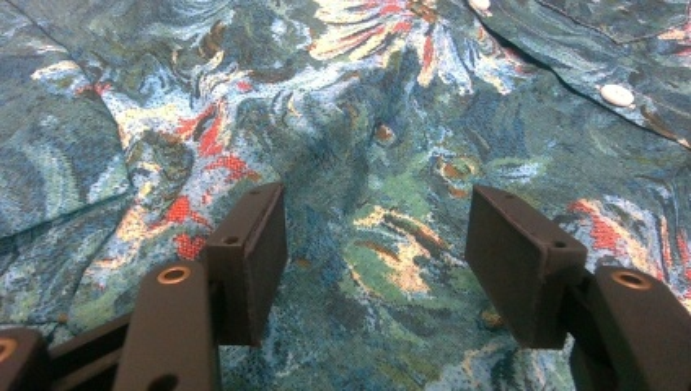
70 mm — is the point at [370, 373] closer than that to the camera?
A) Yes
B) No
B) No
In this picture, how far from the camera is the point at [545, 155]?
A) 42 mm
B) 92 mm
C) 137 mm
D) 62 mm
C) 137 mm
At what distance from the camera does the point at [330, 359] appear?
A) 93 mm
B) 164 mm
A) 93 mm
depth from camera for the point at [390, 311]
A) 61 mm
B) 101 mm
B) 101 mm
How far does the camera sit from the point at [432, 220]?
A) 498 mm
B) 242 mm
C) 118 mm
C) 118 mm
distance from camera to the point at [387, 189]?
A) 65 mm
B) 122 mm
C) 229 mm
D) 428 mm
B) 122 mm
